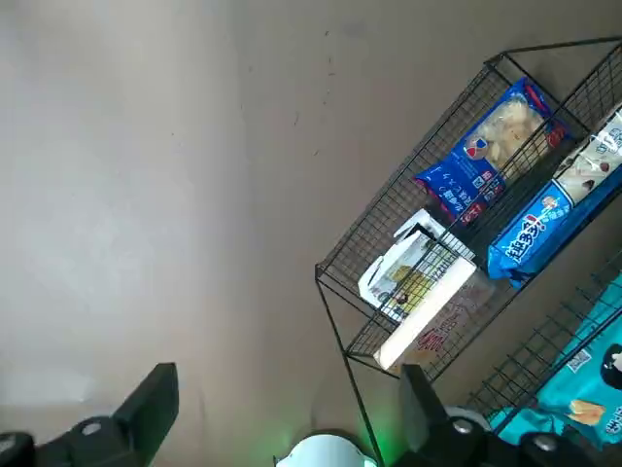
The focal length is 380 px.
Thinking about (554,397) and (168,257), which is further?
(168,257)

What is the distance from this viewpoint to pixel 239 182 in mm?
591

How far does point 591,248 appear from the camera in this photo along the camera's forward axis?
588 millimetres

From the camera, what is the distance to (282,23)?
1.761ft

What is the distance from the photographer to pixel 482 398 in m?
0.654

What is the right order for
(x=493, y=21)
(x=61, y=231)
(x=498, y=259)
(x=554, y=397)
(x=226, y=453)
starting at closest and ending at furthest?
(x=554, y=397) < (x=498, y=259) < (x=493, y=21) < (x=61, y=231) < (x=226, y=453)

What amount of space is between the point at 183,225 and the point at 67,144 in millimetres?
219

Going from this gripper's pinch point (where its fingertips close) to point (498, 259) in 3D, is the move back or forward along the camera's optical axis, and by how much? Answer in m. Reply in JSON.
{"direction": "forward", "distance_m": 0.244}

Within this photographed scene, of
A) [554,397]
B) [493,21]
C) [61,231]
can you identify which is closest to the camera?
[554,397]

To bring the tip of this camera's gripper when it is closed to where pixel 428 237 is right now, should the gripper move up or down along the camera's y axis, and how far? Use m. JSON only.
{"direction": "up", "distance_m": 0.051}

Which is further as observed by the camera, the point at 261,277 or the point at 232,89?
the point at 261,277

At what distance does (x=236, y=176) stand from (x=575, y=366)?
48.5cm

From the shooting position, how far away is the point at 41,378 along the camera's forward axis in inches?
27.10

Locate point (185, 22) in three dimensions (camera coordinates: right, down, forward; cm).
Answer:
(-18.5, -30.9, 54.3)

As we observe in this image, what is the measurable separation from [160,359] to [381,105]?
567 millimetres

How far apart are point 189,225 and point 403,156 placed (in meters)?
0.356

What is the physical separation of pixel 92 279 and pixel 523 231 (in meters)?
0.650

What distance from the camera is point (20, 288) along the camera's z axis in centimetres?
64.9

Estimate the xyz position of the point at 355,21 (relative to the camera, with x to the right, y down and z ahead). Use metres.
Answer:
(0.061, -0.303, 0.532)

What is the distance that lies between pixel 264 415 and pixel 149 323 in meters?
0.266

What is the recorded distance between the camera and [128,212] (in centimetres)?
61.0

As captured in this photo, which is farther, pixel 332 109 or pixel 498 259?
pixel 332 109

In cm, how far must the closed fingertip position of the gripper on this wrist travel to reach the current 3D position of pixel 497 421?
17.3

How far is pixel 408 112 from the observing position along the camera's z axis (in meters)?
0.555

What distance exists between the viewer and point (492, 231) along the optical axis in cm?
57.3

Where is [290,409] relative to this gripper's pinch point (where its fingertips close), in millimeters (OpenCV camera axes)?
(-32, 259, 521)

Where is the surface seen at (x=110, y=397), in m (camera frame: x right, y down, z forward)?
(-0.374, 0.300, 0.690)
